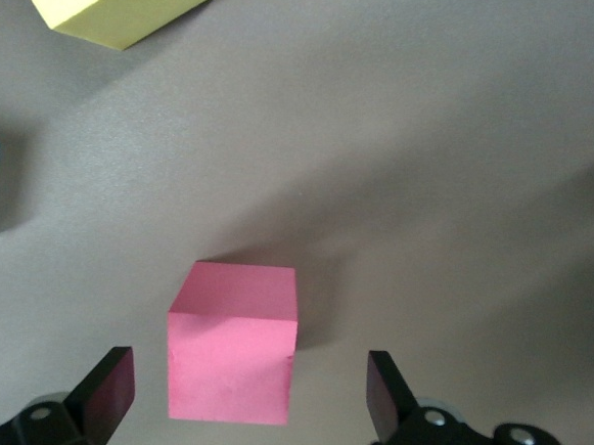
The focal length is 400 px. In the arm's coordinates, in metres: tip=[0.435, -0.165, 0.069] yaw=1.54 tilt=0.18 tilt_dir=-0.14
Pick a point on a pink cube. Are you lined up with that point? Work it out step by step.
Pink cube: at (233, 313)
Where the gripper would land: (254, 344)
Error right in the picture ≈ -0.009 m
Error up in the picture ≈ 0.014 m
Picture right, in the arm's axes = (cos(yaw), sin(yaw)) = (cos(1.54), sin(1.54)) = (0.031, 1.000)
Picture up, in the arm's axes = (-sin(yaw), cos(yaw)) = (-1.000, 0.031)
Move = error right · picture right + error up · picture up = -0.009 · (0.031, 1.000) + 0.014 · (-1.000, 0.031) = (-0.014, -0.009) m
Goal = tip + move = (0.435, -0.165) + (-0.014, -0.009) = (0.421, -0.174) m
Distance to move = √((-0.014)² + (-0.009)²) = 0.017 m
Lined up (within 0.02 m)? 0.017 < 0.02, so yes
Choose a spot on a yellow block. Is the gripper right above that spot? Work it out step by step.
Yellow block: at (110, 8)
Where the gripper would land: (254, 344)
Error right in the picture ≈ -0.050 m
Error up in the picture ≈ 0.142 m
Picture right, in the arm's axes = (cos(yaw), sin(yaw)) = (cos(1.54), sin(1.54)) = (0.031, 1.000)
Picture up, in the arm's axes = (-sin(yaw), cos(yaw)) = (-1.000, 0.031)
Move = error right · picture right + error up · picture up = -0.050 · (0.031, 1.000) + 0.142 · (-1.000, 0.031) = (-0.144, -0.046) m
Goal = tip + move = (0.435, -0.165) + (-0.144, -0.046) = (0.291, -0.211) m
Distance to move = √((-0.144)² + (-0.046)²) = 0.151 m
Lined up (within 0.02 m)? 0.151 ≥ 0.02, so no
